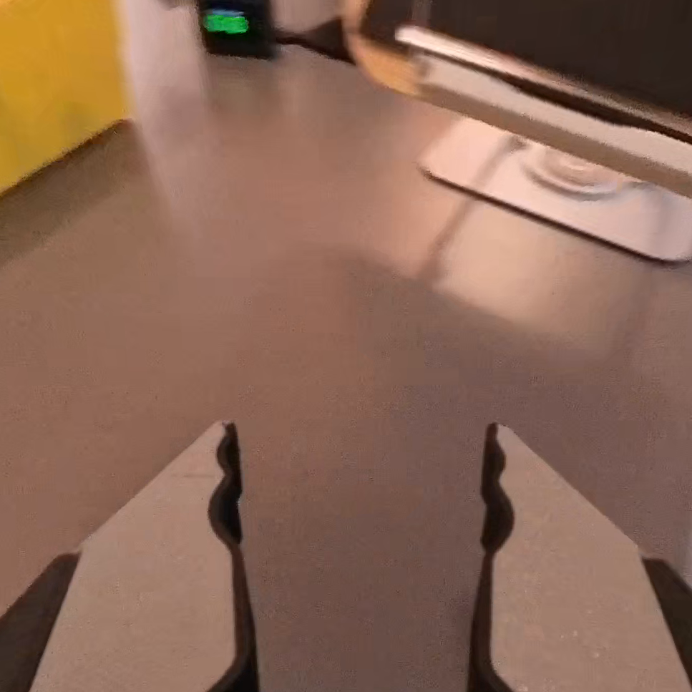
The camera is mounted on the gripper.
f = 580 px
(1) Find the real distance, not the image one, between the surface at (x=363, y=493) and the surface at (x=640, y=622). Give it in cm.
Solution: 21.9 centimeters
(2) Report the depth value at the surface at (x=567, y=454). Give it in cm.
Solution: 31.0 centimeters
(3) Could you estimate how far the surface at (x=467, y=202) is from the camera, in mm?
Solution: 494 millimeters
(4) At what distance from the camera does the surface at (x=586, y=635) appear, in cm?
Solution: 6.9 centimeters
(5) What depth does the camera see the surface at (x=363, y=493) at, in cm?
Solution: 28.4 centimeters
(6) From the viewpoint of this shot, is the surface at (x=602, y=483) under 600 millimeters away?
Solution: Yes
